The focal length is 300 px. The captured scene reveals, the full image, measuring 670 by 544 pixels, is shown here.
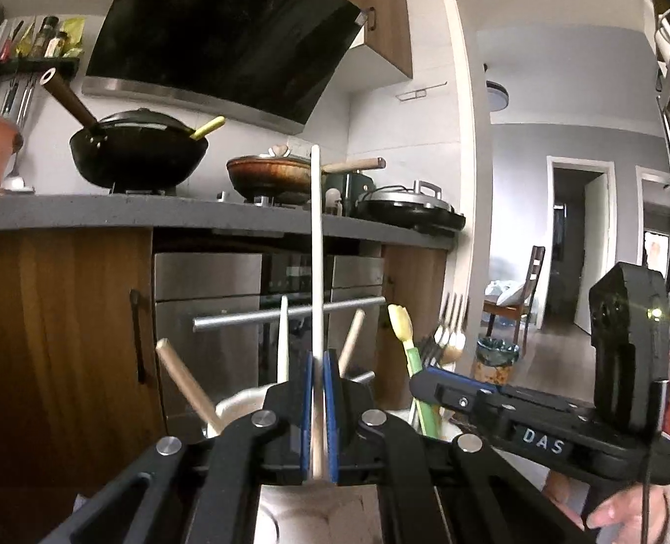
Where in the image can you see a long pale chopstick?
(317, 259)

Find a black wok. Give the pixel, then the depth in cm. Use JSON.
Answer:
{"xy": [137, 155], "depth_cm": 48.7}

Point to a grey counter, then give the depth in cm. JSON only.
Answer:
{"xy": [73, 210], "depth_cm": 27.8}

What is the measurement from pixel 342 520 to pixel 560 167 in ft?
13.130

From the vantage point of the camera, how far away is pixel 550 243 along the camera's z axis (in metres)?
2.830

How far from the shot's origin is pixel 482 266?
1176 mm

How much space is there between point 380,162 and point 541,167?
3293 mm

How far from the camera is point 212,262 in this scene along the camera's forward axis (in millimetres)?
475

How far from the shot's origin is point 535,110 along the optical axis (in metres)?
2.639

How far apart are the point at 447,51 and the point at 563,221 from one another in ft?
9.730

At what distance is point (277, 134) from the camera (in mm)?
1174

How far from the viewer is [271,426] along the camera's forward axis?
7.6 cm

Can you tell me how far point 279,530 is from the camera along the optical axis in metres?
0.094

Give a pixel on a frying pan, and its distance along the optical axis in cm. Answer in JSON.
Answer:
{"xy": [275, 178], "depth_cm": 79.9}

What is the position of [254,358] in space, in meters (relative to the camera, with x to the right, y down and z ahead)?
(-0.156, 0.169, 0.560)

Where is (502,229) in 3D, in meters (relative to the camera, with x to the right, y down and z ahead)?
(2.014, -0.527, 3.228)

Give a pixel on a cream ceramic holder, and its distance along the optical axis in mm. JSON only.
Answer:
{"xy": [314, 535], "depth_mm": 97}

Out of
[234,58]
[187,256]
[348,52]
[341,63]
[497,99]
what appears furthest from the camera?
[497,99]

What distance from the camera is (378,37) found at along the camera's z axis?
3.226 ft

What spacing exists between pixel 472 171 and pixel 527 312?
156.2cm

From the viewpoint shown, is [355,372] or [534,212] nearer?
[355,372]

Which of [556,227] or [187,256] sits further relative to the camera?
[556,227]

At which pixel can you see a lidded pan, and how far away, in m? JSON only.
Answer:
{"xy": [408, 207], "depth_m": 0.894}
